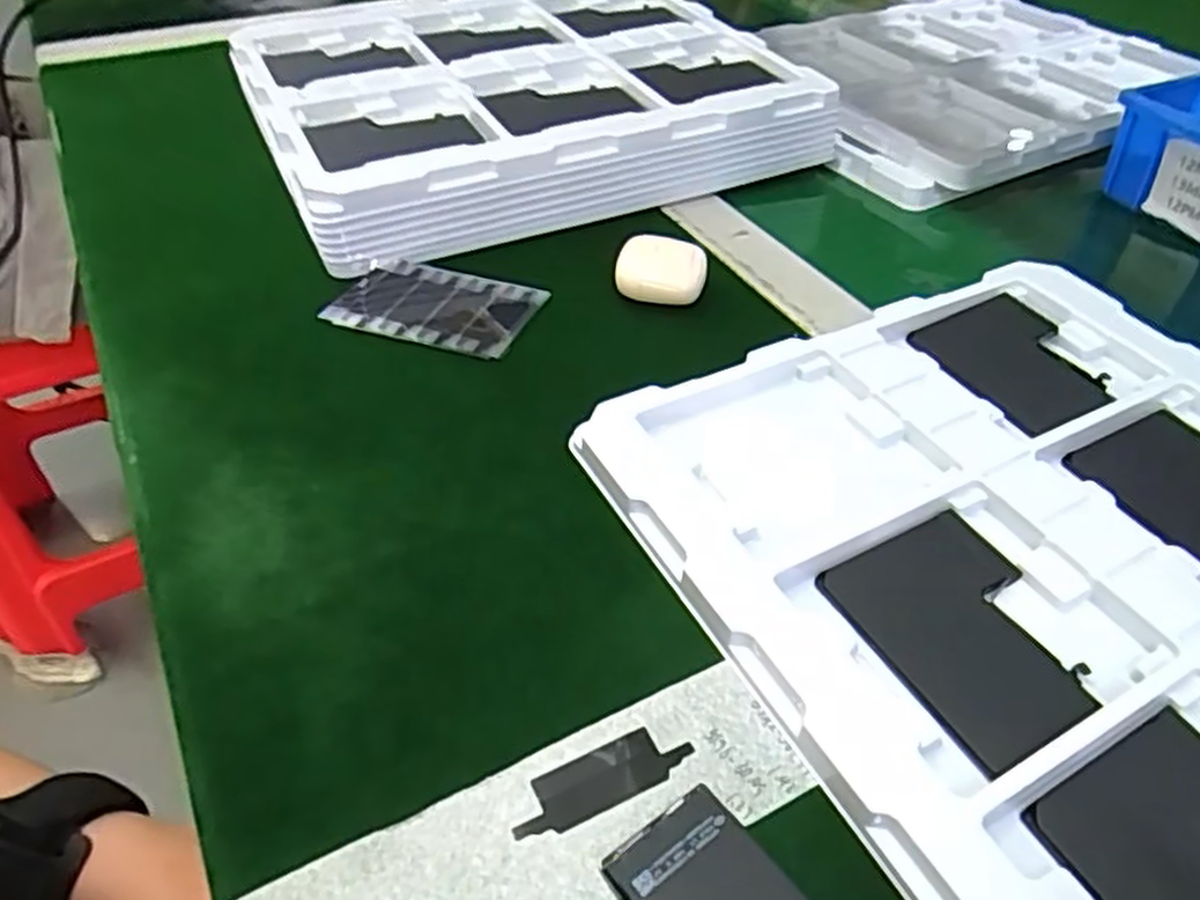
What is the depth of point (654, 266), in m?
0.433
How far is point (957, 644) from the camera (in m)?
0.290
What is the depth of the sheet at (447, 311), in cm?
42.9
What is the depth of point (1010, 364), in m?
0.397
